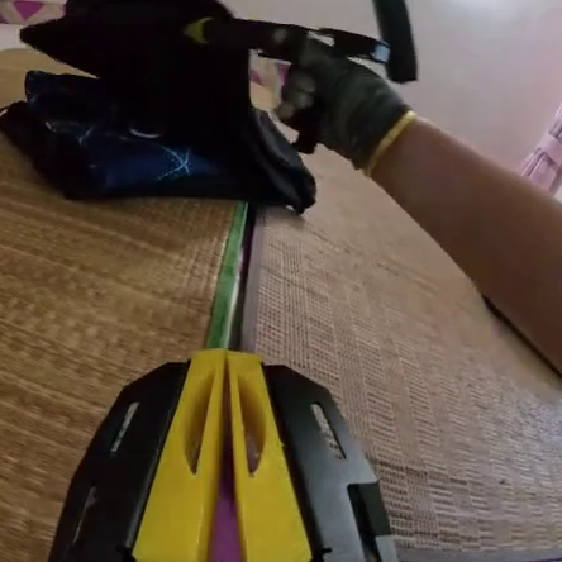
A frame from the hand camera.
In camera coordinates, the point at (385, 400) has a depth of 37 centimetres.
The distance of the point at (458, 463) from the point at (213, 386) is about 38 centimetres.
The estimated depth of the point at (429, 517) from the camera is 28 centimetres.
